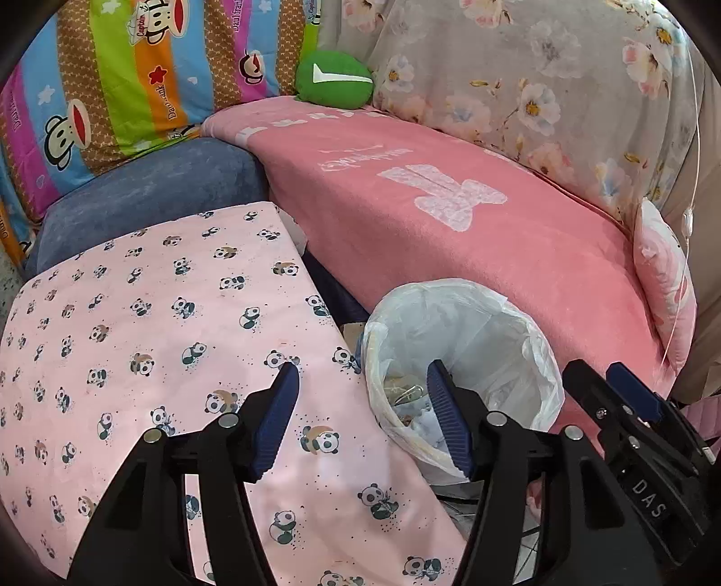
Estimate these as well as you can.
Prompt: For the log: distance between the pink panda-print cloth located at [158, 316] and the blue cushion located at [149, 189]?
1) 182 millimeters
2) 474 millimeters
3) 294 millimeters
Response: 2

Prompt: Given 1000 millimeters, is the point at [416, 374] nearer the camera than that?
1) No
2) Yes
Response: 2

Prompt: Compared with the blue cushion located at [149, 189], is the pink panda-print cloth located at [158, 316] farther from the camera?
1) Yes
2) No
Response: 2

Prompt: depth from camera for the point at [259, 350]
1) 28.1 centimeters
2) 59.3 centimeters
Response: 1

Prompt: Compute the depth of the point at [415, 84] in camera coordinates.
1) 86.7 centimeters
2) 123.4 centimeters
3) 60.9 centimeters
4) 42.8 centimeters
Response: 1

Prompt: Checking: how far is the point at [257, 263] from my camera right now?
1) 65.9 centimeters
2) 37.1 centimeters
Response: 2

